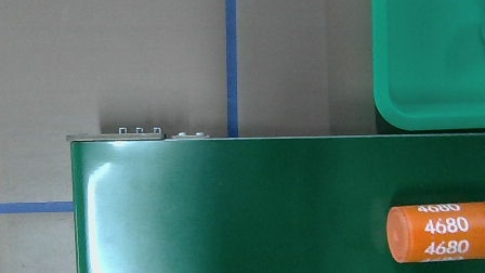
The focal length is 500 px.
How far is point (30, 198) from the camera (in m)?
0.488
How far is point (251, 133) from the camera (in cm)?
49.2
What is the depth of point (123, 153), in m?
0.415
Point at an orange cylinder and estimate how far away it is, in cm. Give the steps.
Position in the image: (463, 230)
Edge pixels: (444, 204), (447, 259)
Span in the image = sqrt((447 - 444)^2 + (259 - 204)^2) = 55 px
Physical span: about 4.5 cm
Depth = focal length * physical span / span in the image = 500 * 4.5 / 55 = 40.9 cm
